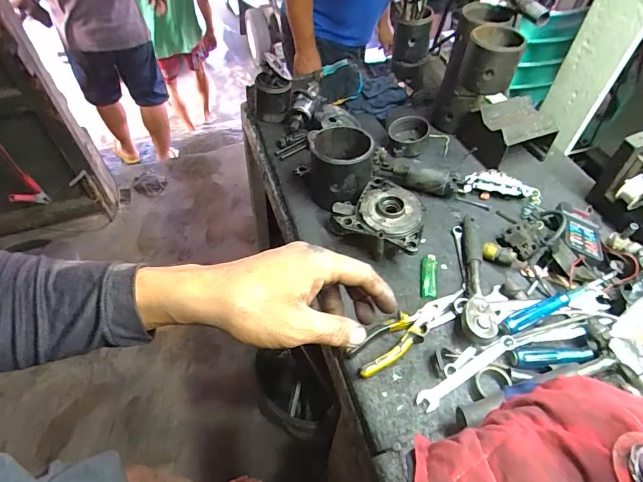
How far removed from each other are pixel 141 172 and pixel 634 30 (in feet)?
6.592

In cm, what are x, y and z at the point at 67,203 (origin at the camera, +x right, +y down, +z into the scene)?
(-111.7, -16.3, 171.0)

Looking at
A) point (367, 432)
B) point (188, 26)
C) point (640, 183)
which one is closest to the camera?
point (367, 432)

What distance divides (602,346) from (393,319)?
26.3 centimetres

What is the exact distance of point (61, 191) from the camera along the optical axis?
1675mm

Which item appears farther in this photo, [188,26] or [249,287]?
[188,26]

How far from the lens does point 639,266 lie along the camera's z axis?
1.873 ft

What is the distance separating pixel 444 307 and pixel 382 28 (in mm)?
1264

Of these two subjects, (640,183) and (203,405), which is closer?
(640,183)

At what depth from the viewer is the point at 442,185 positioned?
0.706 meters

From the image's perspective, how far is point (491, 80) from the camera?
65.6cm

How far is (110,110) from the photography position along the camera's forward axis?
2128mm

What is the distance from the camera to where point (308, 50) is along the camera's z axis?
4.241 ft

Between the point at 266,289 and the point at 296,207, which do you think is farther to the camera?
the point at 296,207

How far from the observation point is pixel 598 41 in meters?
0.816

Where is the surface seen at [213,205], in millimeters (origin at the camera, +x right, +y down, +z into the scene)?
(-512, -167, 1849)

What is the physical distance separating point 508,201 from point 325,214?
0.333 m

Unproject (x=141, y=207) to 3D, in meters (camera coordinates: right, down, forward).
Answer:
(-0.875, -0.163, 1.901)

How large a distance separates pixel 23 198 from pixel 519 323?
1758 mm

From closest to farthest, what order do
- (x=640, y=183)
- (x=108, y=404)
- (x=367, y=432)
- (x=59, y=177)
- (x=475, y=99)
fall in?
(x=367, y=432) → (x=640, y=183) → (x=475, y=99) → (x=108, y=404) → (x=59, y=177)

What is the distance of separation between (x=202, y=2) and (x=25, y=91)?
145.3 centimetres

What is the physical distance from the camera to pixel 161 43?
2.376 metres

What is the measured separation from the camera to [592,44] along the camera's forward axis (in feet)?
2.718
